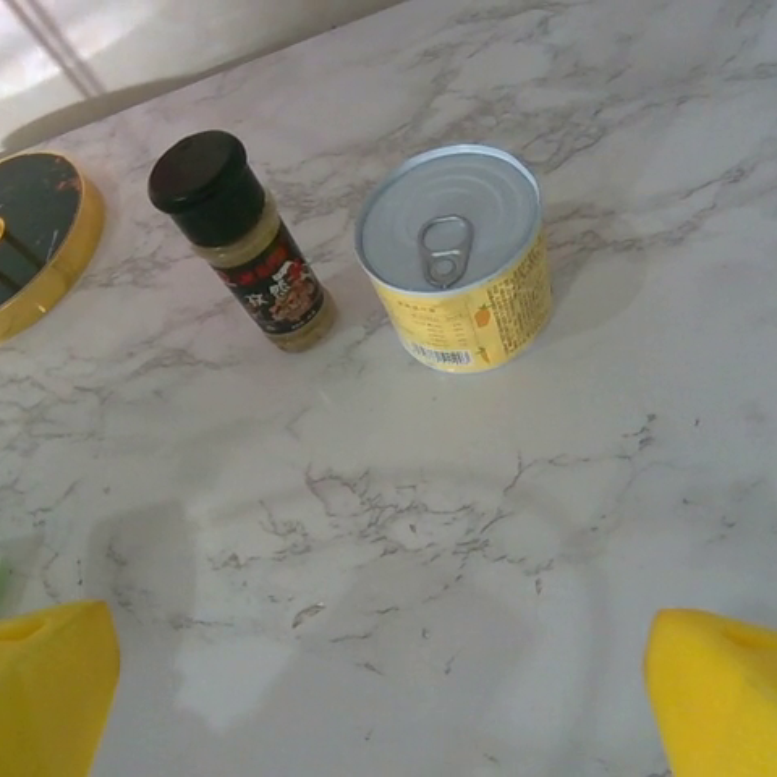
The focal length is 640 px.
Going 7 centimetres along the direction the fingers point: short of the small can @ (457, 259) still? -> Yes.
Going 26 centimetres along the direction the fingers point: short of the spice bottle @ (243, 243) still? -> No.
Tell me the sideways distance I'd have to cover to line up with the spice bottle @ (243, 243). No need to be exact. Say it as you would aloud. -> Left by six centimetres.
gripper cam: up or down to line up with the small can @ (457, 259)? -> Up.
Sideways distance, fingertips to the small can @ (457, 259)? No need to be exact. Say it as you would aloud. -> Right by three centimetres.
